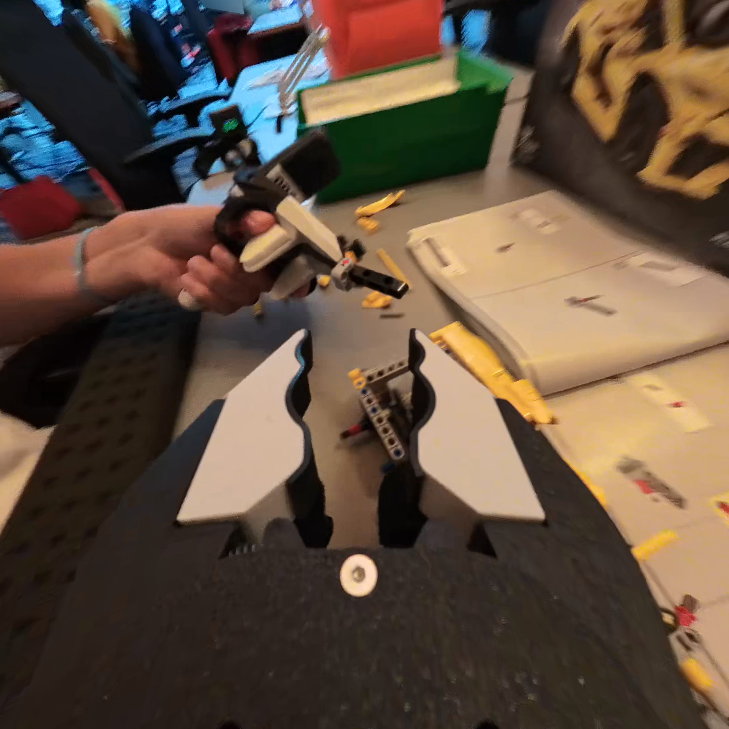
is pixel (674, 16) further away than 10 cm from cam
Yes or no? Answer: yes
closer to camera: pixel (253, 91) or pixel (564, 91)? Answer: pixel (564, 91)
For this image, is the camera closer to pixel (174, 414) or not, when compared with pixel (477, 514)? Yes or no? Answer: no
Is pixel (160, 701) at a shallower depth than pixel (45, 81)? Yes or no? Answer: yes
